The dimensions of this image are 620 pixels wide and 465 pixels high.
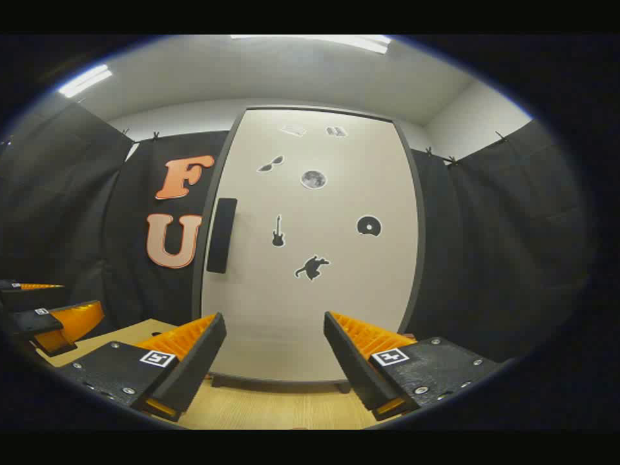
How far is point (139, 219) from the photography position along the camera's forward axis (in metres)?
0.823

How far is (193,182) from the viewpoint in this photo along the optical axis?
88.9cm

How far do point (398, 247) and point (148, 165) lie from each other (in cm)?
129.8

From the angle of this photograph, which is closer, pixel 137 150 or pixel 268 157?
pixel 268 157

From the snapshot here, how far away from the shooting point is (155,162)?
0.883 m

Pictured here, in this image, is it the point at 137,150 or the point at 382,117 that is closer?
the point at 382,117

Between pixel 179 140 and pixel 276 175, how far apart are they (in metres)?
1.019

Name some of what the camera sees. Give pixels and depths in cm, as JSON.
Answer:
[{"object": "closed cabinet door", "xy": [310, 258], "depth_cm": 35.2}]

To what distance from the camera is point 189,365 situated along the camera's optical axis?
63 millimetres

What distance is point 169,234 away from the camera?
2.728 ft

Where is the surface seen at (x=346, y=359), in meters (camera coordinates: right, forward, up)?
(0.024, 0.095, -0.080)

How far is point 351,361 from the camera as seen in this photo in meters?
0.089

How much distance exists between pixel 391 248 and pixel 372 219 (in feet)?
0.235

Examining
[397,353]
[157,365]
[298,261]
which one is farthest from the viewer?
[298,261]

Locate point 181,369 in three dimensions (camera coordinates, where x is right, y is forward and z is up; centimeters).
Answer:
(-5.1, 5.6, -6.8)

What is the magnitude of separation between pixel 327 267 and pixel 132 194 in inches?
45.57

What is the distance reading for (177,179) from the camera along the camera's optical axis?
0.884m

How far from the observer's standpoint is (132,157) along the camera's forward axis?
0.832 metres
